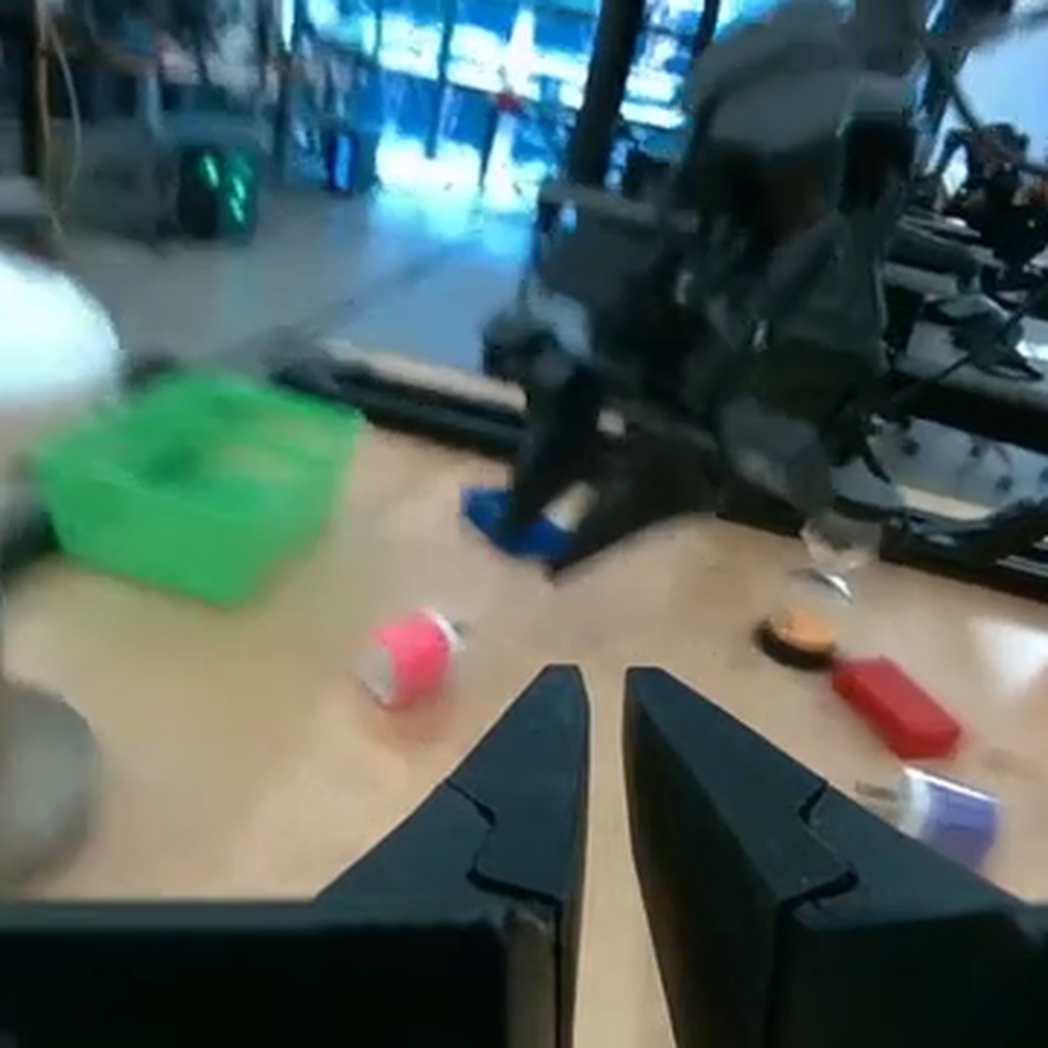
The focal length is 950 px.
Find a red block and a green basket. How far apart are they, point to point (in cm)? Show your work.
Red block: at (918, 729), depth ≈ 43.5 cm
Green basket: at (199, 513), depth ≈ 41.5 cm
Difference in the image plane ≈ 34.1 cm
Depth difference = 43.5 - 41.5 = 2.0 cm
Total distance = sqrt(difference in the image plane^2 + depth difference^2) = sqrt(34.1^2 + 2.0^2) = 34.2 cm
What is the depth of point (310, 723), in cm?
38.1
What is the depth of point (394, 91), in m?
4.317
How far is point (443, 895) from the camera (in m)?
0.059
